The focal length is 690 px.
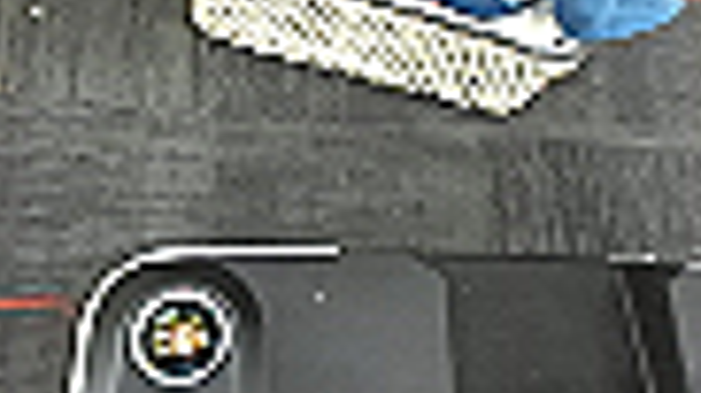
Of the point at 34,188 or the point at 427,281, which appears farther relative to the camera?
the point at 34,188

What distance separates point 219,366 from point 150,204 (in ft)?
1.057

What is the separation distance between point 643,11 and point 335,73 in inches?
13.58

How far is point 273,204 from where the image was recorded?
74.6cm

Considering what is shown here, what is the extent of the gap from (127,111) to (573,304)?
18.77 inches

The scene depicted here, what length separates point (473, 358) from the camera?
0.504 m

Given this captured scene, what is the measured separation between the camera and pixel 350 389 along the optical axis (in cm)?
44.5

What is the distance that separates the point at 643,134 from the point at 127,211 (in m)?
0.648

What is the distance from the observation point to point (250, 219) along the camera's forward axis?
73.6 cm

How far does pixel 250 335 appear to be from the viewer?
440 millimetres

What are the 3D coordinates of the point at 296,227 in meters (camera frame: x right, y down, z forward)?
(-0.055, 0.033, 0.746)

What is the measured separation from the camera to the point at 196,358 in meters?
0.427

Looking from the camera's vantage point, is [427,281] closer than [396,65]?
Yes

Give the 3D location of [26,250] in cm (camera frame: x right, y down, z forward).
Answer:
(-29.6, 4.9, 67.6)

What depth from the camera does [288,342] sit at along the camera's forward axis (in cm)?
44.4

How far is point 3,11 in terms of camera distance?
71.8cm

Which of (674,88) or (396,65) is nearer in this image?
(396,65)
